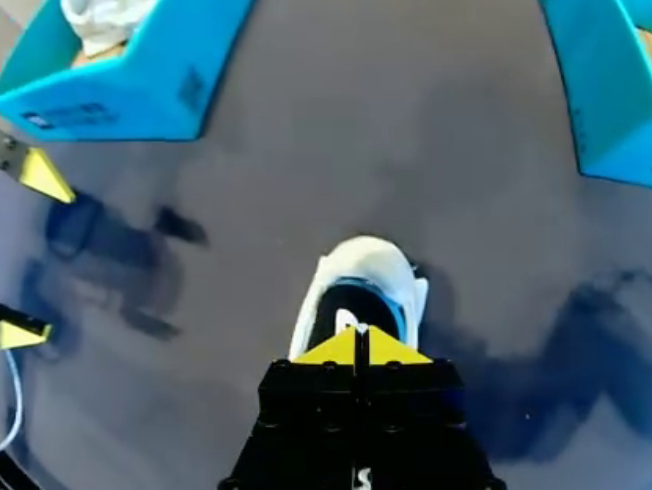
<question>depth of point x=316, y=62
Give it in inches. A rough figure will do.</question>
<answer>13 inches</answer>
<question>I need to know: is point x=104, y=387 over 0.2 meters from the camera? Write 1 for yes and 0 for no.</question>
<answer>1</answer>
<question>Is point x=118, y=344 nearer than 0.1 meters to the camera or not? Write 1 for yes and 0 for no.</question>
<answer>0</answer>
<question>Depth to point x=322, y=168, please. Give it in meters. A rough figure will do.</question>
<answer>0.30 meters</answer>
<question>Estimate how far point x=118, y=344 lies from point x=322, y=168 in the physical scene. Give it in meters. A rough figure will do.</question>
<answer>0.30 meters</answer>
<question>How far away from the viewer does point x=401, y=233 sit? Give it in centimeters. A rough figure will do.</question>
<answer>28 centimeters</answer>
